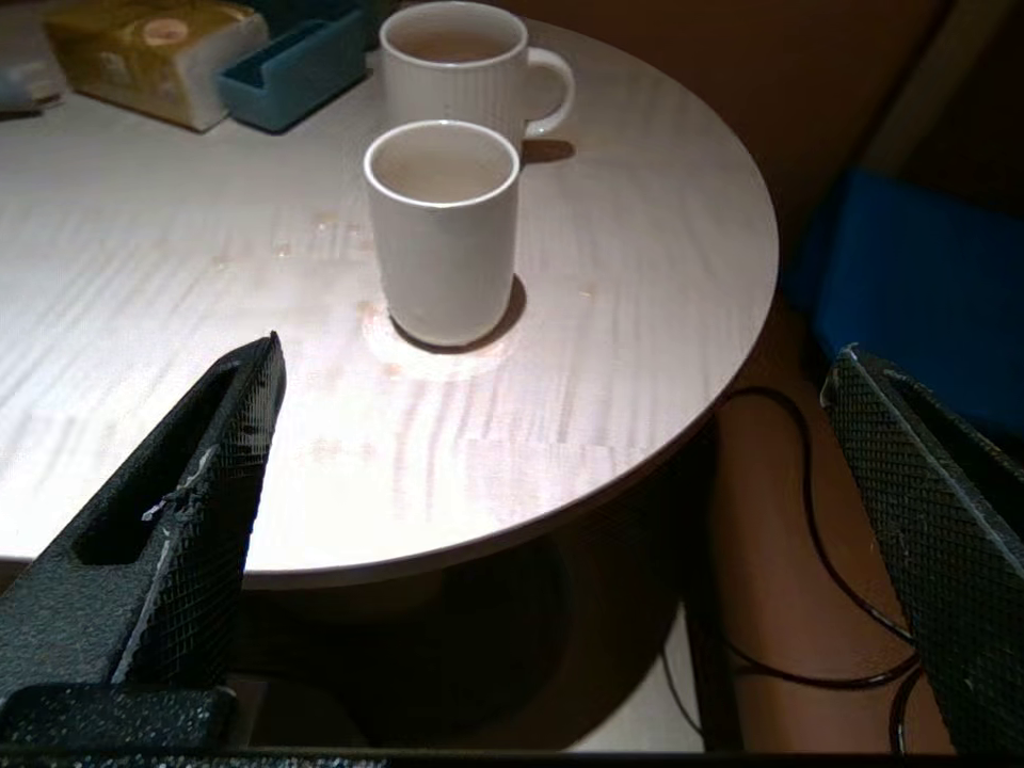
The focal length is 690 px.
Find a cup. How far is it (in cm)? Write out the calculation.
Location: (441, 163)
Opposite edges: (442, 121), (442, 345)
Size in pixels = 345 - 121 = 224 px
True size ≈ 11.4 cm
Distance from the camera = focal length * true size / size in pixels = 690 * 11.4 / 224 = 35.1 cm
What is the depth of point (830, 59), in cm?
73.4
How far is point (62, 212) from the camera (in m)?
0.460
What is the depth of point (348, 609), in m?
0.913
